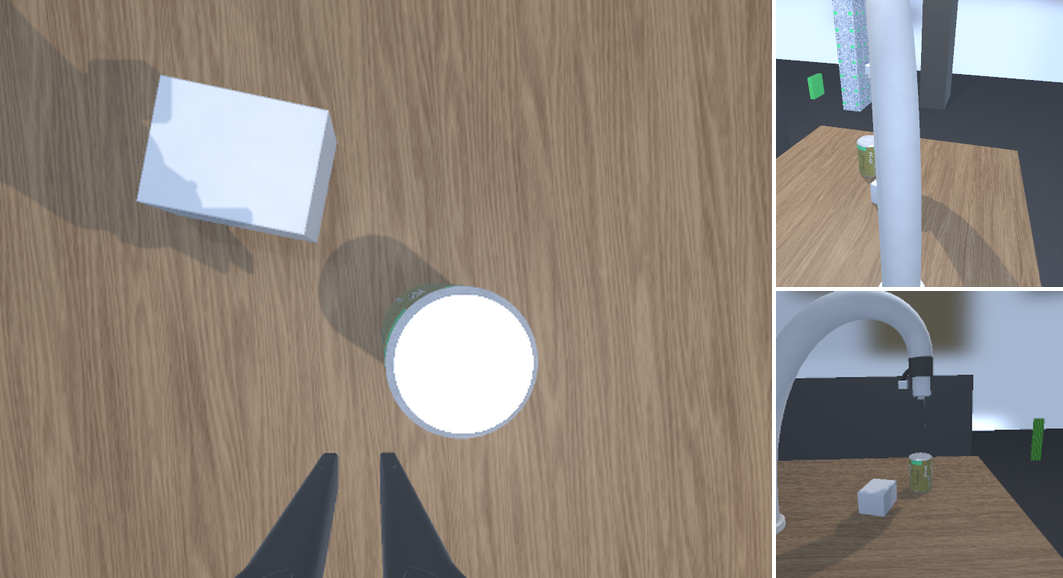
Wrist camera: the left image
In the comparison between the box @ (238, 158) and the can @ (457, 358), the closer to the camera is the can.
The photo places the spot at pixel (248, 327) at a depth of twelve inches.
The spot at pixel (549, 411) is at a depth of thirteen inches.
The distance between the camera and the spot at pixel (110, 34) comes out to twelve inches.
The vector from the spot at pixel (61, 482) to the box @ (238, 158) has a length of ten inches.
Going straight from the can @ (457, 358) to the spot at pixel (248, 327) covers seven inches.
